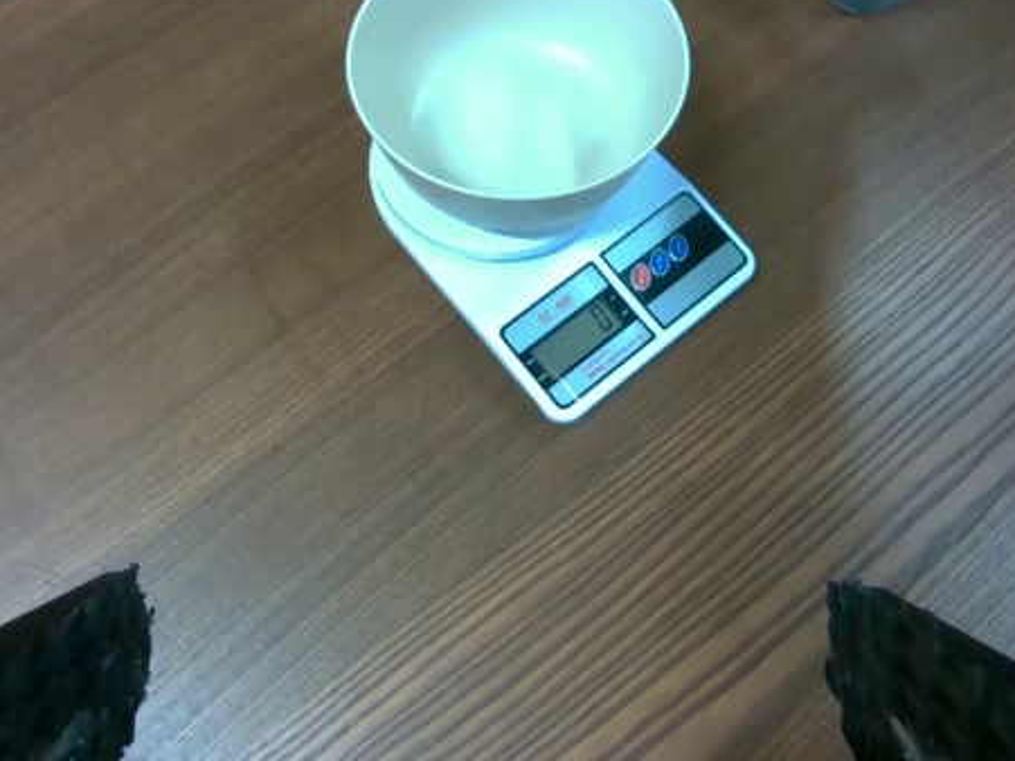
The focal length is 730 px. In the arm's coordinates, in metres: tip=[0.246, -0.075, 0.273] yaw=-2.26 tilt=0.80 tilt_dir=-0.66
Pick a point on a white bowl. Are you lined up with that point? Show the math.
White bowl: at (518, 64)
Going straight down, the gripper lands at: (518, 616)
Offset right in the image ~ 0.000 m
Offset up in the image ~ 0.302 m
Image right, in the arm's axes = (cos(yaw), sin(yaw)) = (cos(-2.26), sin(-2.26)) = (-0.636, -0.772)
Image up, in the arm's axes = (-sin(yaw), cos(yaw)) = (0.772, -0.636)
Move = offset right * image right + offset up * image up = 0.000 * (-0.636, -0.772) + 0.302 * (0.772, -0.636) = (0.233, -0.192) m
New position = tip + move = (0.246, -0.075) + (0.233, -0.192) = (0.479, -0.267) m
Length of the move = sqrt(0.233**2 + (-0.192)**2) = 0.302 m
Lined up (within 0.02 m)? 0.302 >= 0.02, so no
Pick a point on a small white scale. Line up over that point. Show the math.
Small white scale: at (579, 300)
Going straight down, the gripper lands at: (518, 616)
Offset right in the image ~ 0.033 m
Offset up in the image ~ 0.162 m
Image right, in the arm's axes = (cos(yaw), sin(yaw)) = (cos(-2.26), sin(-2.26)) = (-0.636, -0.772)
Image up, in the arm's axes = (-sin(yaw), cos(yaw)) = (0.772, -0.636)
Move = offset right * image right + offset up * image up = 0.033 * (-0.636, -0.772) + 0.162 * (0.772, -0.636) = (0.104, -0.129) m
New position = tip + move = (0.246, -0.075) + (0.104, -0.129) = (0.350, -0.204) m
Length of the move = sqrt(0.104**2 + (-0.129)**2) = 0.166 m
Lined up already (within 0.02 m)? 0.166 >= 0.02, so no
